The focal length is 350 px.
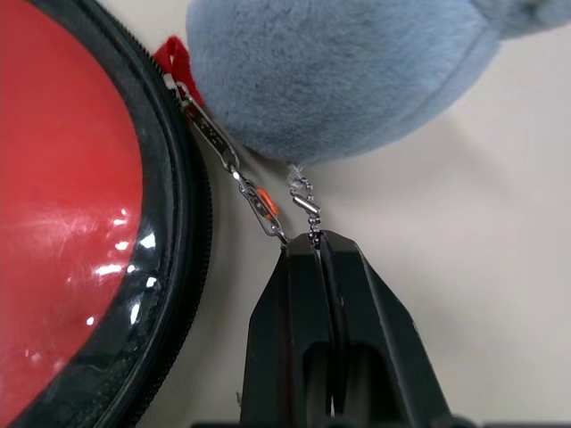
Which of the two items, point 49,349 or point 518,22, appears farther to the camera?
point 49,349

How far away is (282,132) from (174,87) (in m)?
0.043

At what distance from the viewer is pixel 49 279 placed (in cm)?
9.1

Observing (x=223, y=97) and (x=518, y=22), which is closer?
(x=518, y=22)

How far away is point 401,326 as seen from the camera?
6.4 centimetres

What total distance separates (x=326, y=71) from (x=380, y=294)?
0.150 feet

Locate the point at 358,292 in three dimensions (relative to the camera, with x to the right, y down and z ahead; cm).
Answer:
(1.5, 1.5, 6.8)

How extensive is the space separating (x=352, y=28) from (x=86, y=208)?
0.261ft

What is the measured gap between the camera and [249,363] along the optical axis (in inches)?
2.28

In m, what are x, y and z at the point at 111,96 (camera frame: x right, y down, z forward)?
(-0.048, -0.033, 0.098)

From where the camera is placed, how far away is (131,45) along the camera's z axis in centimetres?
10.0

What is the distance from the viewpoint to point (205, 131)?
0.344 feet

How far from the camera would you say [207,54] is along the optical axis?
82 mm

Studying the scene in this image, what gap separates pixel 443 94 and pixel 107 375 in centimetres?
9.6

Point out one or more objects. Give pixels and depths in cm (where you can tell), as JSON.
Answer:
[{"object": "grey plush charm", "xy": [339, 72], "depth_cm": 6.9}, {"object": "small metal zip pull chain", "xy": [254, 199]}]

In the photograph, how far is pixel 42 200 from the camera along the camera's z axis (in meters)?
0.095

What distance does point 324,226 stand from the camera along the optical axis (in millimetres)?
104

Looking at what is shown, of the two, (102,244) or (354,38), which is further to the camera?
(102,244)
